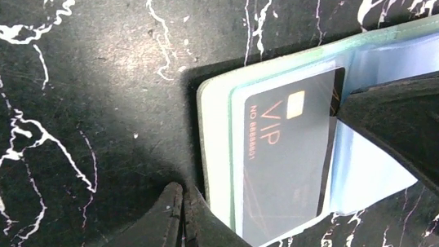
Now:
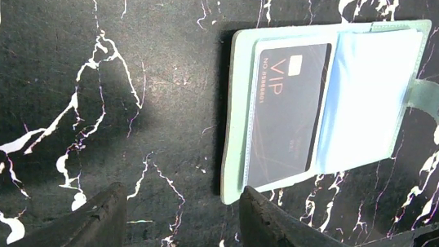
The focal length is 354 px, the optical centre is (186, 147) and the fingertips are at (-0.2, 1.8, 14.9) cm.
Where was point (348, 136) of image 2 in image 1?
[367, 171]
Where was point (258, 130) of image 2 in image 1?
[250, 189]
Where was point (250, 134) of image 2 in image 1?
[240, 196]
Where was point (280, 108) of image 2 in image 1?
[277, 159]
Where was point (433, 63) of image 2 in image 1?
out of view
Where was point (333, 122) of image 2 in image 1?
[349, 156]
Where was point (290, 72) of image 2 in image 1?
[289, 115]
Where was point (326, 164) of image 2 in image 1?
[343, 202]
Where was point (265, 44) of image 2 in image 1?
[250, 89]
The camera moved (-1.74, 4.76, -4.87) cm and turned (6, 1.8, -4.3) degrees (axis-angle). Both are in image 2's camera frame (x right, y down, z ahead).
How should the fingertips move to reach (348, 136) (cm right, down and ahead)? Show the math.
In image 1: (367, 171)
Lens distortion: small
Without the rotation = (367, 171) rotated by (-6, -1.8, 4.3) degrees = (352, 221)
Disparity in y = 221 - 136 = 85 px
Pixels from centre = 221 - 147 = 74 px
Depth = (focal length * move down - pixels from centre * move ahead) / disparity = (354 * 4.76 - 74 * (-4.87)) / 85 = (1685.04 - (-360.38)) / 85 = 2045.42 / 85 = 24.1 cm
Right of the camera = (x - centre x) * depth / focal length = (348 - 186) * 24.1 / 354 = 11.0 cm
Down from the camera = (y - centre y) * depth / focal length = (136 - 147) * 24.1 / 354 = -0.7 cm
From the fingertips = (right, down, depth) - fingertips = (11.0, -0.7, 24.1) - (-0.2, 1.8, 14.9) = (11.2, -2.5, 9.2) cm
Between the fingers? no
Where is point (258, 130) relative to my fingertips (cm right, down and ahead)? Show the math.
In image 1: (250, 189)
Lens distortion: small
Without the rotation = (250, 189) rotated by (-6, -1.8, 4.3) degrees = (235, 231)
Disparity in y = 231 - 130 = 101 px
Pixels from centre = 231 - 147 = 84 px
Depth = (focal length * move down - pixels from centre * move ahead) / disparity = (354 * 4.76 - 84 * (-4.87)) / 101 = (1685.04 - (-409.08)) / 101 = 2094.12 / 101 = 20.7 cm
Right of the camera = (x - centre x) * depth / focal length = (258 - 186) * 20.7 / 354 = 4.2 cm
Down from the camera = (y - centre y) * depth / focal length = (130 - 147) * 20.7 / 354 = -1.0 cm
From the fingertips = (right, down, depth) - fingertips = (4.2, -1.0, 20.7) - (-0.2, 1.8, 14.9) = (4.4, -2.8, 5.8) cm
Between the fingers? no
